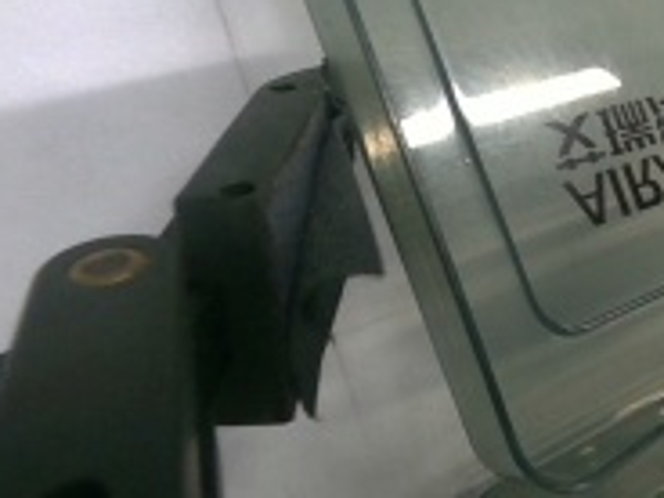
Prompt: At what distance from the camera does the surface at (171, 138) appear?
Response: around 10.2 centimetres

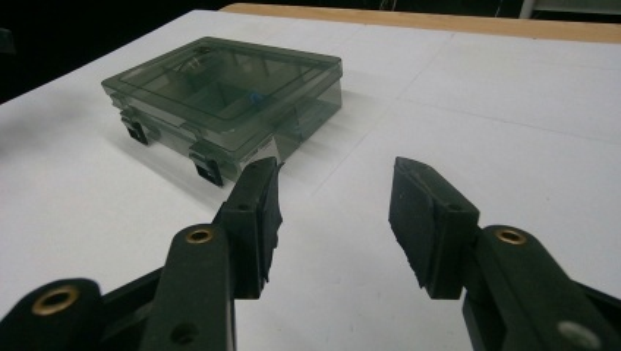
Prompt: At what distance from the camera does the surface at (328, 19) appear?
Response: around 50.2 centimetres

